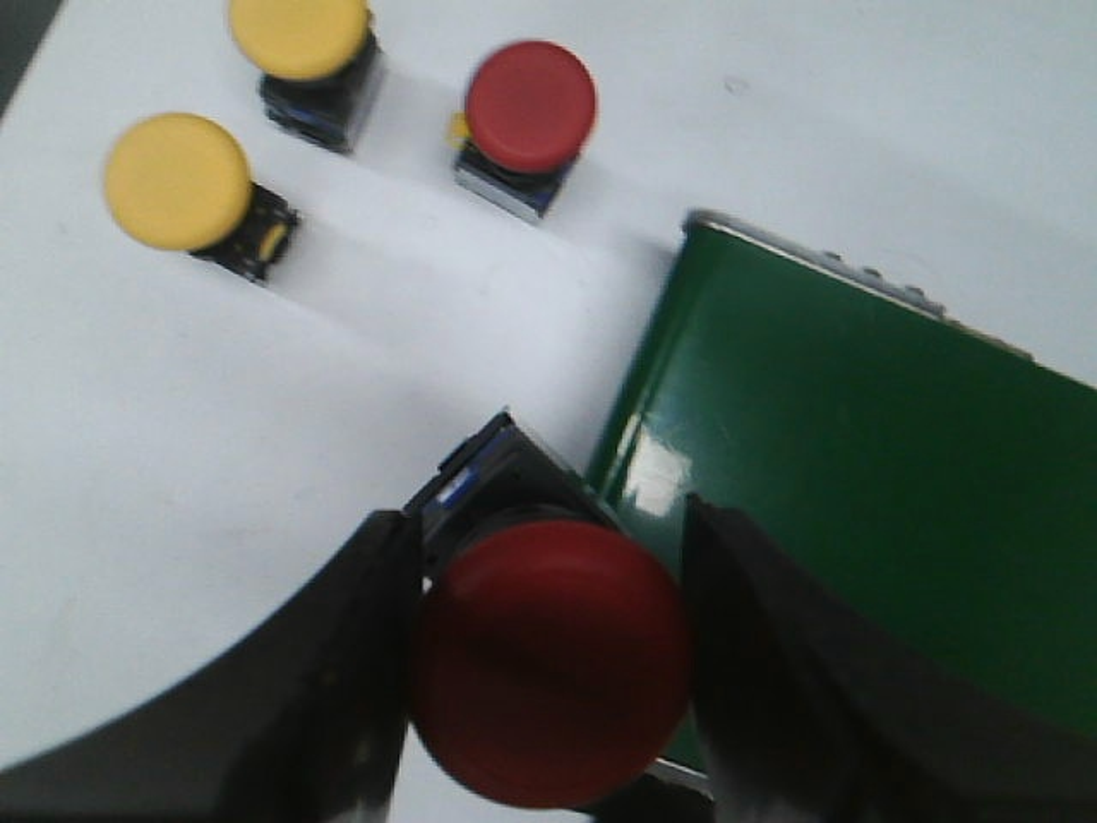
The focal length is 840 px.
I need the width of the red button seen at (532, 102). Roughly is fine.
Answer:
about 0.04 m
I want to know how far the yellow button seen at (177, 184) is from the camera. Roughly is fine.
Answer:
about 0.23 m
